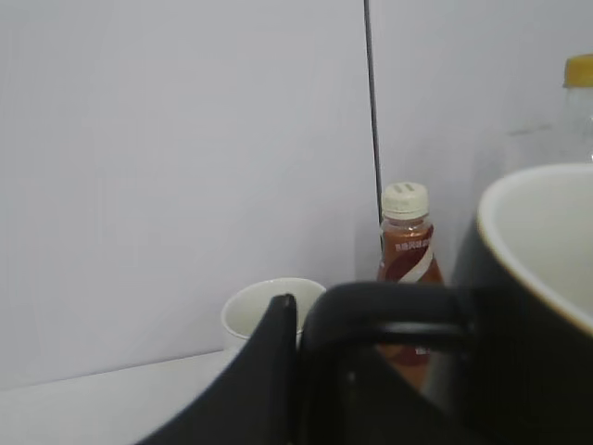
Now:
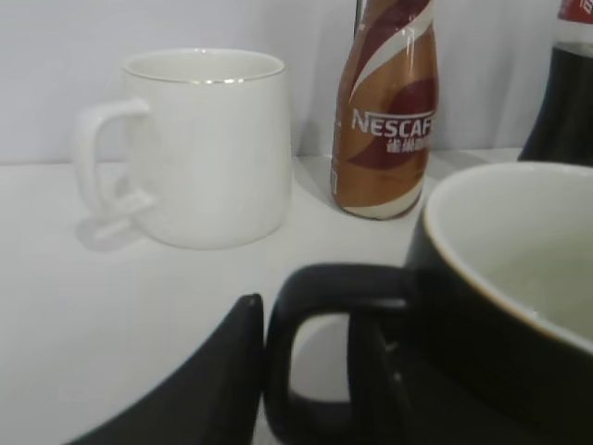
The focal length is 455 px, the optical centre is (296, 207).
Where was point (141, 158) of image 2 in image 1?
hidden
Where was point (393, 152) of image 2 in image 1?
[420, 354]
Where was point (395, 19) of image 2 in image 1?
[405, 265]
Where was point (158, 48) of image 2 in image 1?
[237, 268]
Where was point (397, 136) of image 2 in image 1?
hidden
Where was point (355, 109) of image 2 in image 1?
hidden
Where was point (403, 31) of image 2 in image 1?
[412, 271]
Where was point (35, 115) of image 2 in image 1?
[153, 326]
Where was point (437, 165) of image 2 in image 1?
hidden
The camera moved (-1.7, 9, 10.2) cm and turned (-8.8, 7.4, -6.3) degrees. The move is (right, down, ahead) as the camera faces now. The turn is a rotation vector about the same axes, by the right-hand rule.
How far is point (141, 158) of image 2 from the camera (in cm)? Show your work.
In image 1: hidden, so can't triangulate
Depth: about 22.3 cm
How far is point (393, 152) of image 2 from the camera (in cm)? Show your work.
In image 1: (420, 354)
Lens distortion: small
Without the rotation = (420, 354) rotated by (8.8, -7.4, 6.3) degrees = (343, 286)
Shift in y = 286 - 152 = 134 px
Pixels from centre = 286 - 207 = 79 px
Depth = (focal length * move down - pixels from centre * move ahead) / shift = (455 * 9 - 79 * 10.2) / 134 = (4095 - 805.8) / 134 = 3289.2 / 134 = 24.5 cm
